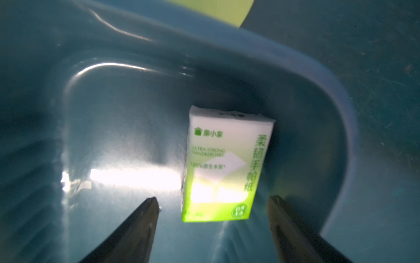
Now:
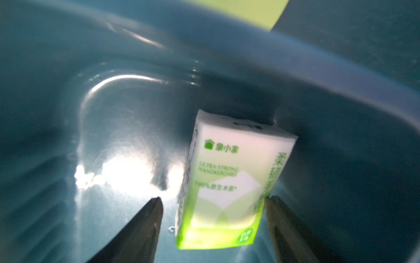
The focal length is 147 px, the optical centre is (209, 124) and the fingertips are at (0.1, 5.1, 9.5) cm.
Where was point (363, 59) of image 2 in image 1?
[322, 51]
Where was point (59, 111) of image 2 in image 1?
[43, 96]
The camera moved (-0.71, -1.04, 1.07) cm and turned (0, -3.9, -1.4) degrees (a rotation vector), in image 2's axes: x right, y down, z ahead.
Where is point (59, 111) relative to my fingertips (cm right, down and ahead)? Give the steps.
Match in image 1: (43, 96)
Lens distortion: small, but non-square pixels can throw off triangulation
Depth ≈ 7.5 cm
Right of the camera = (x - centre x) · depth / focal length = (59 - 209) · 7.5 / 147 = -7.7 cm
Down from the camera = (y - centre y) · depth / focal length = (111 - 124) · 7.5 / 147 = -0.7 cm
Offset = (right, down, depth) - fingertips = (-7.7, -0.7, 7.5) - (0.1, 5.1, 9.5) = (-7.8, -5.8, -2.0) cm
Between the fingers? no
